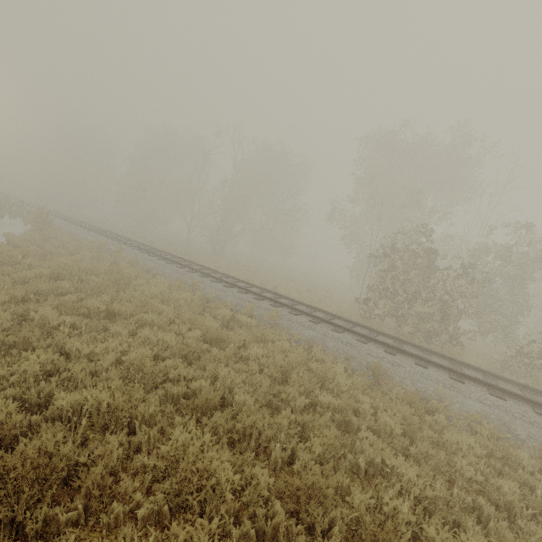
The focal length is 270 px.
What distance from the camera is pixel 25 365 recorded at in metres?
4.39

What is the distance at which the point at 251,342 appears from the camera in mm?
8445

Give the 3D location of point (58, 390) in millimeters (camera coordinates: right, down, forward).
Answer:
(-3367, 1902, 4301)

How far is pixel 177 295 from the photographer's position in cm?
1102

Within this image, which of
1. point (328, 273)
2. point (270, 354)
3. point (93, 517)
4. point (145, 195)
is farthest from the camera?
point (328, 273)

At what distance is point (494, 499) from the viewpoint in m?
4.51

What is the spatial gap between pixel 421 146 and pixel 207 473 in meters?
27.7

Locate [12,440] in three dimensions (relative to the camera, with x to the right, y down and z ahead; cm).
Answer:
(-346, 227, 362)

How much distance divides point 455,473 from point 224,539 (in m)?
4.40

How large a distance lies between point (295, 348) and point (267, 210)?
3033cm

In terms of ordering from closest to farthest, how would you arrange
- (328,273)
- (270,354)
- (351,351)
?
(270,354), (351,351), (328,273)

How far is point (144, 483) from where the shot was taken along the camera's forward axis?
3.51 meters

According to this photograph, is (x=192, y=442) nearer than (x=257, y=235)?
Yes

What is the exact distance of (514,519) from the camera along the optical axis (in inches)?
170

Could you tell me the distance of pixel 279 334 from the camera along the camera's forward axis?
9.59m

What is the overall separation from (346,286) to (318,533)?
30.0 metres

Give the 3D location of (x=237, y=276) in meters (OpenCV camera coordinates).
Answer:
(-2.41, 0.40, 19.53)

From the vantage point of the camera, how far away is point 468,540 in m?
3.35

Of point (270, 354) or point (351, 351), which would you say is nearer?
point (270, 354)

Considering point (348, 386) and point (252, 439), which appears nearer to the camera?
point (252, 439)

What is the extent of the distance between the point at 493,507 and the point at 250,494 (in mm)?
4058
